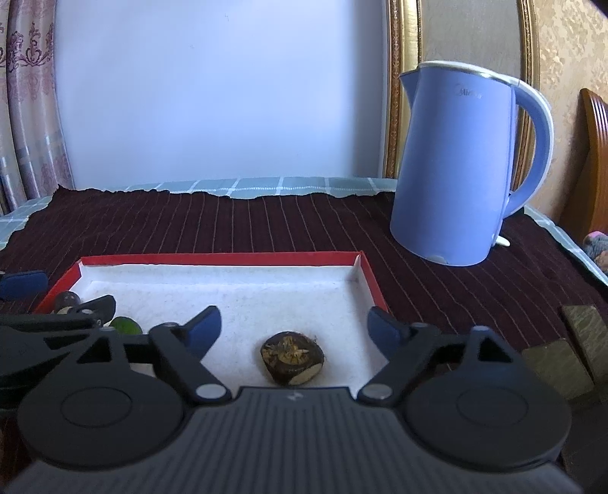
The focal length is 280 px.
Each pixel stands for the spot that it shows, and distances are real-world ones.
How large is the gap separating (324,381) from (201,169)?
0.80m

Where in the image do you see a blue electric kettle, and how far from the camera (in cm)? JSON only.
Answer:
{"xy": [460, 167], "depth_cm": 26.3}

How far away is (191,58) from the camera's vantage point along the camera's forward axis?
0.66 metres

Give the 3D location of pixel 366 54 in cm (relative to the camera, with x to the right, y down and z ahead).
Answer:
(18.7, -48.0, 59.8)

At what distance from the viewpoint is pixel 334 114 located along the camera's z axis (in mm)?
700

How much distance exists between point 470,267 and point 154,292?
0.37m

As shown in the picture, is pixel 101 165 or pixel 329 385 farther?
pixel 101 165

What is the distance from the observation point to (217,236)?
372 mm

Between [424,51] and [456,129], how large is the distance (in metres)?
0.41

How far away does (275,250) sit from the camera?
1.122 ft

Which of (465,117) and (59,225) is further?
(59,225)

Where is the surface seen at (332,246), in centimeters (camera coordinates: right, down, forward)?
(4.7, 0.6, 34.7)

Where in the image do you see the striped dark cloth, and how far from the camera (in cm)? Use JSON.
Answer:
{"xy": [228, 224], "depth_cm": 39.9}

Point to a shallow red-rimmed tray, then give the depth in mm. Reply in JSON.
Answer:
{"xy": [212, 259], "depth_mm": 269}

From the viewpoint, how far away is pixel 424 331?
83mm

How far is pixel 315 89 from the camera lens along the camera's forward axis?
0.67 meters

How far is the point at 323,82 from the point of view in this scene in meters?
0.66

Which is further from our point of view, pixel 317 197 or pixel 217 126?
pixel 217 126

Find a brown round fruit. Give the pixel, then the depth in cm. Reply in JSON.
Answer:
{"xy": [292, 357], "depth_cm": 17.8}

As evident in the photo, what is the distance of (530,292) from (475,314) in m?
0.10

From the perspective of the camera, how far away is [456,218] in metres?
0.28
